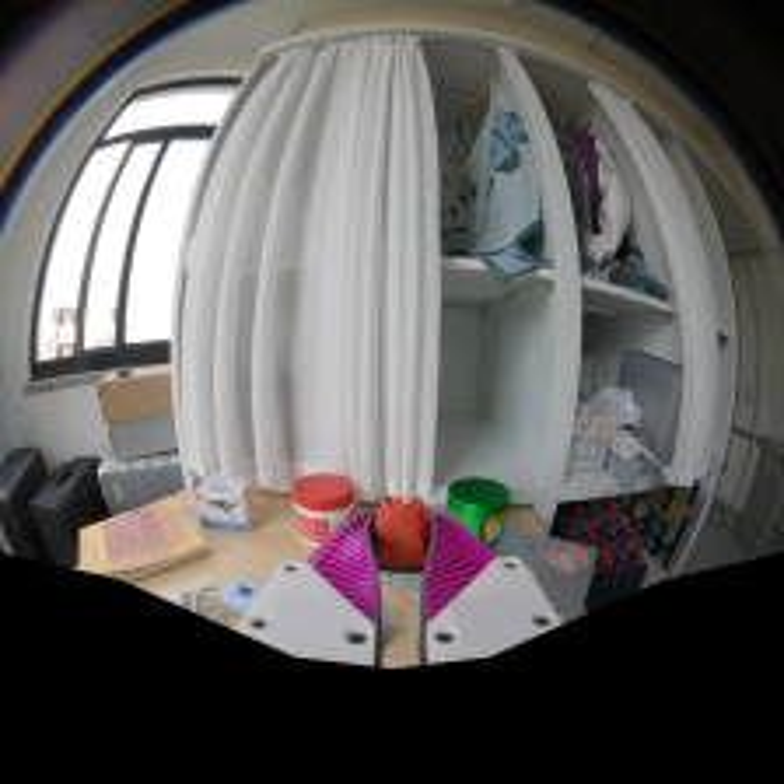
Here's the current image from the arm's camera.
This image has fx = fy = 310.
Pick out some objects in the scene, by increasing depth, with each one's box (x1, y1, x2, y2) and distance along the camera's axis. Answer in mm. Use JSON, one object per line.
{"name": "green lidded jar", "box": [444, 476, 511, 546], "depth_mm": 364}
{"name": "red lidded jar", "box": [294, 472, 357, 546], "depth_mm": 398}
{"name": "small white box", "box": [192, 476, 252, 532], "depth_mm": 413}
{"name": "white curtain", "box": [175, 35, 441, 500], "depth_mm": 497}
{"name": "clear plastic bag", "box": [592, 388, 640, 427], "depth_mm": 528}
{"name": "light blue garment", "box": [444, 84, 550, 280], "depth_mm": 563}
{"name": "colorful patterned bag", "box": [556, 497, 644, 574], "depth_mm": 615}
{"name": "small white box", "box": [578, 357, 595, 399], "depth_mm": 910}

